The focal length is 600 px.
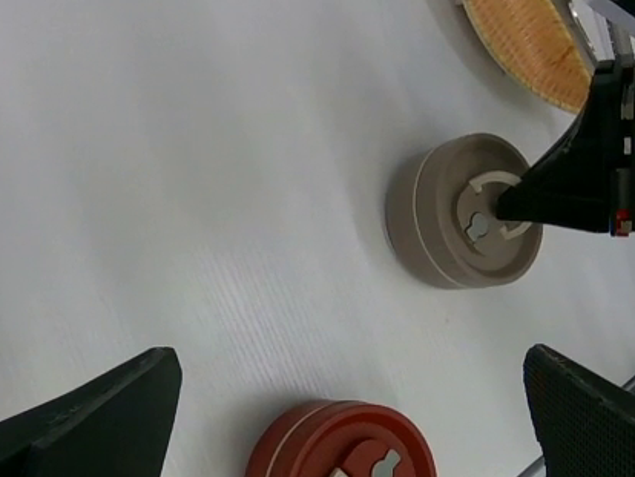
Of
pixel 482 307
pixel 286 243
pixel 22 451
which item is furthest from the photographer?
pixel 482 307

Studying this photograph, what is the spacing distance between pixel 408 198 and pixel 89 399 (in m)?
0.370

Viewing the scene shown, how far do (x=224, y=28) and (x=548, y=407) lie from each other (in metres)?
0.364

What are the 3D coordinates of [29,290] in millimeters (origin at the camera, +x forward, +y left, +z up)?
(334, 159, -29)

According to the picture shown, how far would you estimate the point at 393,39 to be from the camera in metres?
0.502

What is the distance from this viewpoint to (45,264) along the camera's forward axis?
0.341m

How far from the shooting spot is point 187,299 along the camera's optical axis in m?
0.379

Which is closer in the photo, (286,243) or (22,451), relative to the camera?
(22,451)

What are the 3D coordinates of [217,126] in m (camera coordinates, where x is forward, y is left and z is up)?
(0.408, 0.066, 0.074)

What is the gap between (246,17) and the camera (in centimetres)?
43.2

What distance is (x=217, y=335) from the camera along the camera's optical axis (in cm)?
38.5

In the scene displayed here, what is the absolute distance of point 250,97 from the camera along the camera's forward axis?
0.424 m

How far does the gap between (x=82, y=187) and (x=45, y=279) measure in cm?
5.7

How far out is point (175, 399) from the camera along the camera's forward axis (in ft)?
0.483

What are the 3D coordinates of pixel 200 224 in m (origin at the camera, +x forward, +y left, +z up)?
(0.391, 0.075, 0.008)

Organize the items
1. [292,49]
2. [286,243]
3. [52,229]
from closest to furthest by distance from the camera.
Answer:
[52,229] < [286,243] < [292,49]

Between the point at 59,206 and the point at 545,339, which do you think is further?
the point at 545,339

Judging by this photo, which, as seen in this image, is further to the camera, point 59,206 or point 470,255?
point 470,255

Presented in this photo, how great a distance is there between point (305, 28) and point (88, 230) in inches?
8.71

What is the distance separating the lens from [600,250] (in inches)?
24.08

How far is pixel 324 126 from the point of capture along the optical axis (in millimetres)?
453

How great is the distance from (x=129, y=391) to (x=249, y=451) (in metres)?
0.289

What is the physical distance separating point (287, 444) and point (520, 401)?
0.264 m
